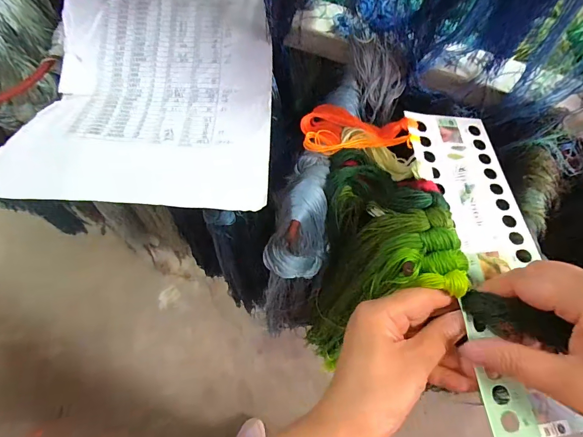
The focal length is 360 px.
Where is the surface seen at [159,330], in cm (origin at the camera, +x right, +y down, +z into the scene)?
(-46.6, 39.7, 127.7)

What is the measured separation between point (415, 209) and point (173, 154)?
0.682 ft

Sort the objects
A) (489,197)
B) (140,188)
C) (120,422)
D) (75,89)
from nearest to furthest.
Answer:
1. (140,188)
2. (489,197)
3. (75,89)
4. (120,422)

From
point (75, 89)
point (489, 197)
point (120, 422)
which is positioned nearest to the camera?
point (489, 197)

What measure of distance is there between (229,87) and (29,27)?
0.864 ft

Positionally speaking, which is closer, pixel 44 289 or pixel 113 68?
pixel 113 68

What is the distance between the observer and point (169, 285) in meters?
1.321

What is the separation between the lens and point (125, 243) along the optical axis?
4.200ft

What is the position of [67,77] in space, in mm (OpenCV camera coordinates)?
(-216, -137, 352)

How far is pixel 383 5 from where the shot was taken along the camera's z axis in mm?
365

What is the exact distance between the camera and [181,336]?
129.2 centimetres

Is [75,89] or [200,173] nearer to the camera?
[200,173]

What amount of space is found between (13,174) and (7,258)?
1.259 meters

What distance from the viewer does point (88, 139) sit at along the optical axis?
0.311m

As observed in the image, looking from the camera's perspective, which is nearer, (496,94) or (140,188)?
(140,188)

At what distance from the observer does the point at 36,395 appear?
1.189m

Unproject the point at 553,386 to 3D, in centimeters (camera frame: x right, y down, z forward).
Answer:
(14.7, 9.4, 19.4)

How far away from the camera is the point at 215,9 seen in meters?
0.375

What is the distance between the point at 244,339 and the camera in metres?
1.214

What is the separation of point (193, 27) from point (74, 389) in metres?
1.272

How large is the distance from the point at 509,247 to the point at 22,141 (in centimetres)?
40.8

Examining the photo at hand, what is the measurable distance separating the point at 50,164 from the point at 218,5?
233 mm

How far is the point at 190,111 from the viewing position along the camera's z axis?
13.60 inches
